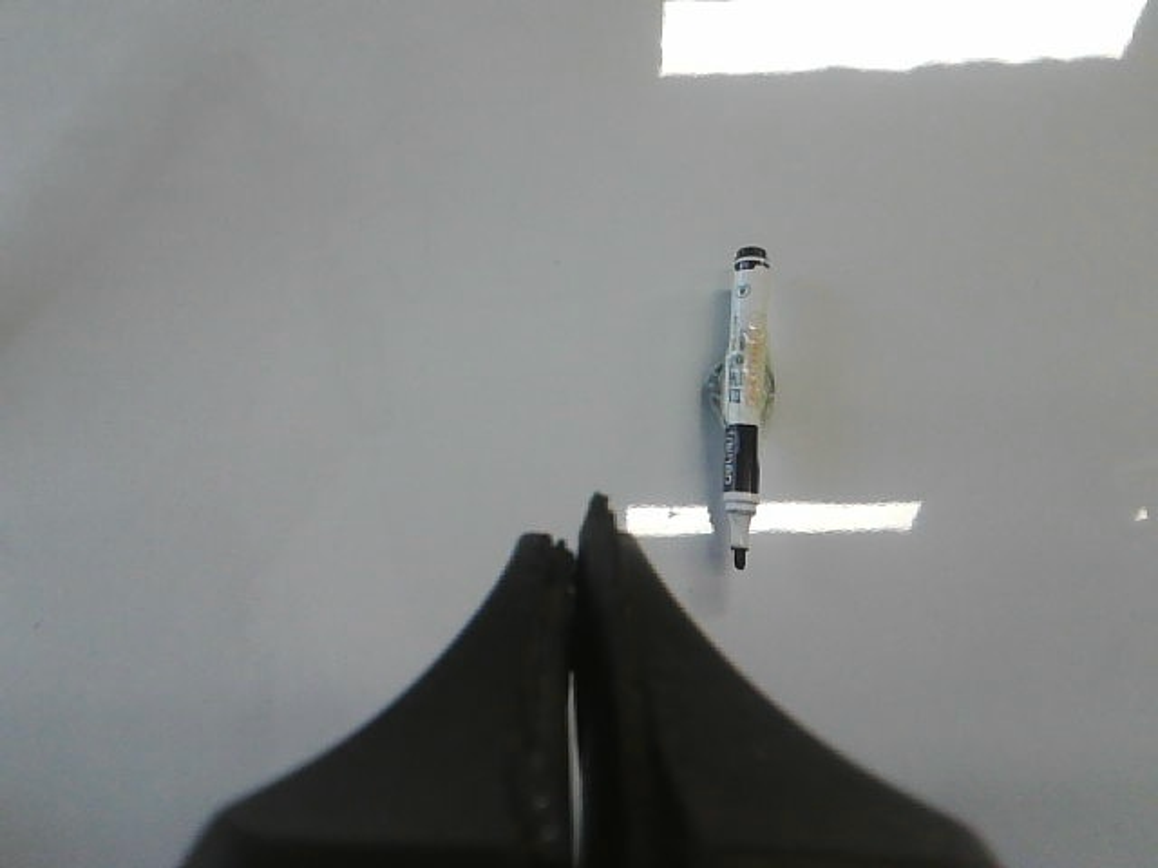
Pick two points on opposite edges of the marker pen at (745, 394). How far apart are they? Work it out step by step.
True size ≈ 13.0 cm
Endpoints: (745, 248), (745, 554)
Apparent size = 554 - 248 = 306 px
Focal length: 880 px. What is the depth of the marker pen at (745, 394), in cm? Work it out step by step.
Depth = focal length * true size / apparent size = 880 * 13.0 / 306 = 37.4 cm
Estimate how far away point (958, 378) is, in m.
0.394
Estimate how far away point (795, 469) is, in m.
0.384
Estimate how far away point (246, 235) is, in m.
0.400
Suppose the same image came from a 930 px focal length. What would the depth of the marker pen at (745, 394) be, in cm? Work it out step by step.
Depth = focal length * true size / apparent size = 930 * 13.0 / 306 = 39.5 cm
